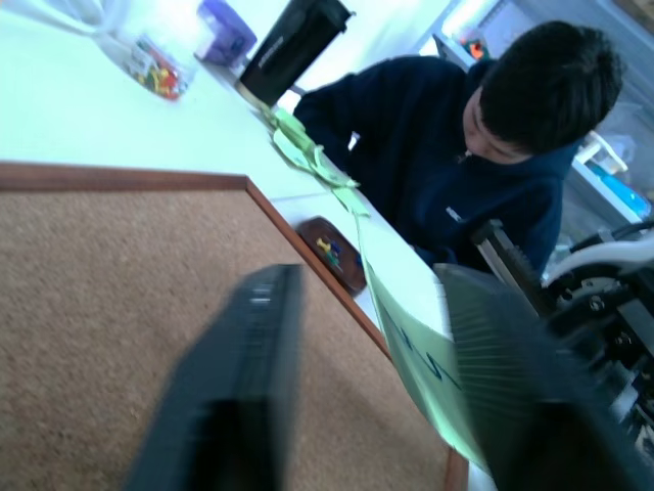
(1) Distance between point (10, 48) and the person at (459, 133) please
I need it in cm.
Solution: about 66.1cm
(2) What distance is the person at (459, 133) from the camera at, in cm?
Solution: about 74.0cm
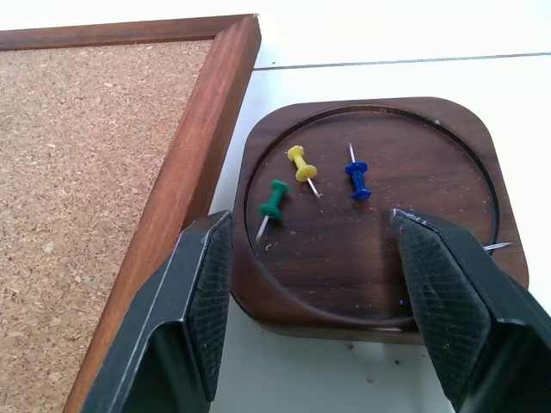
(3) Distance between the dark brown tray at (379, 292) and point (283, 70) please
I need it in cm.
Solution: about 12.5cm
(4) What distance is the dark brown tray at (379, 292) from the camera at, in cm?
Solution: about 10.2cm
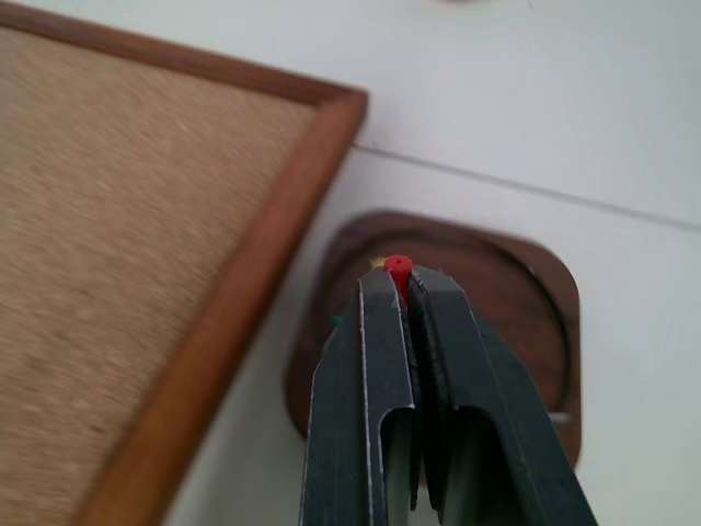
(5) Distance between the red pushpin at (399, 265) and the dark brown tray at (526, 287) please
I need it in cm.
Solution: about 8.6cm
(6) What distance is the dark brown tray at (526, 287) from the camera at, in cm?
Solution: about 15.8cm
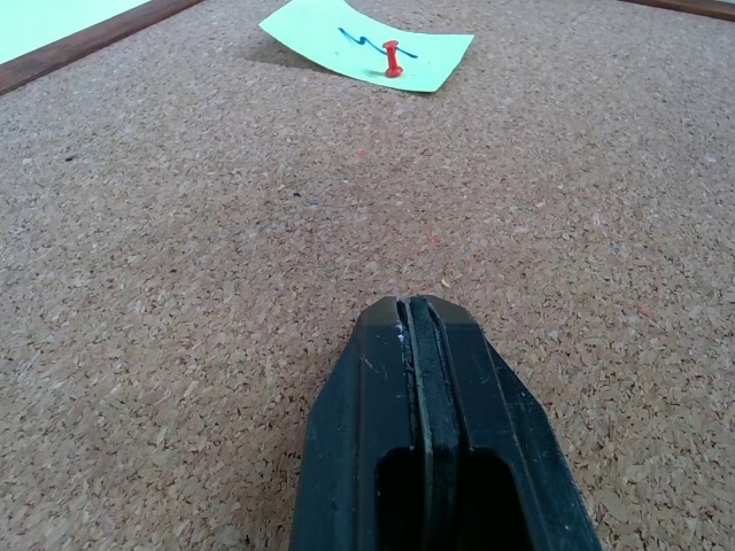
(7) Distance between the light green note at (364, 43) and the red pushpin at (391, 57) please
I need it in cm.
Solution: about 2.6cm
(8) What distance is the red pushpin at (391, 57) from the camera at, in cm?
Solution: about 18.3cm
